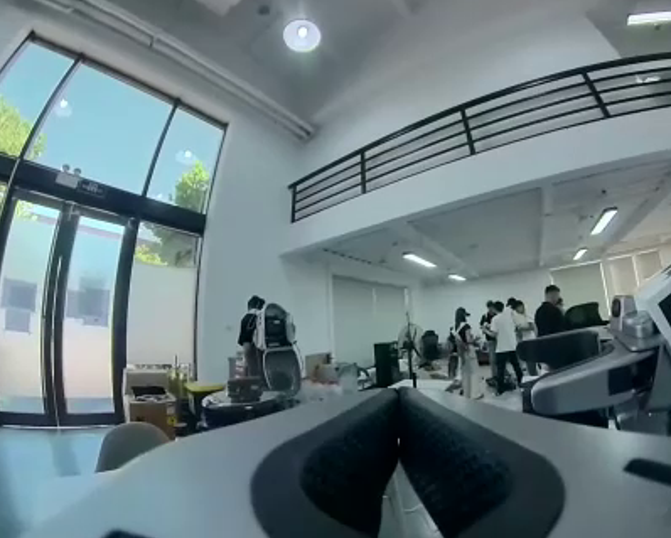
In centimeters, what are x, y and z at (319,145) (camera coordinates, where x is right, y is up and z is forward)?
(-40.1, 252.8, 504.5)

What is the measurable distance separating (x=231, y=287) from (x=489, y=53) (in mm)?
5509

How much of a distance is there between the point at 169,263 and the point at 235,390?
374.6 cm

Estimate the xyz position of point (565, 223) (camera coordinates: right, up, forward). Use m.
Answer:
(4.271, 0.885, 3.526)

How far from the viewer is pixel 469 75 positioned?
9.504ft

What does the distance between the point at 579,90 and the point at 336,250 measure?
5.140 m

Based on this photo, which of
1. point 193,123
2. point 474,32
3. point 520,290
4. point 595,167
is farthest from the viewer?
point 520,290

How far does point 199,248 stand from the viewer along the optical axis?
4149mm

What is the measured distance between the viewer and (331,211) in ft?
13.852

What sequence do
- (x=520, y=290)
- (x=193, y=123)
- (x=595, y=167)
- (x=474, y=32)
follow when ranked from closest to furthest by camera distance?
(x=595, y=167)
(x=474, y=32)
(x=193, y=123)
(x=520, y=290)

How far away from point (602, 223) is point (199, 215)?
6862mm

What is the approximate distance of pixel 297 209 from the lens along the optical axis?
5119mm

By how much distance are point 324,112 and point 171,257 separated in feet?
13.316

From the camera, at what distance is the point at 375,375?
591.8 cm

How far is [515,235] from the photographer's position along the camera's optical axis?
13.902 ft

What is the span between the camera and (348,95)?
15.303 ft

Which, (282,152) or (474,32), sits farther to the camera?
(282,152)

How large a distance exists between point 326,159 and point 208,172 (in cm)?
217.7

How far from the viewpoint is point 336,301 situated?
19.434 feet

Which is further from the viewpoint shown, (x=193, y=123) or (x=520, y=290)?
(x=520, y=290)

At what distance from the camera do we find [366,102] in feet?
14.142

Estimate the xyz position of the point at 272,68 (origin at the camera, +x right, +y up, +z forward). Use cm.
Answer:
(-145.6, 398.2, 444.5)
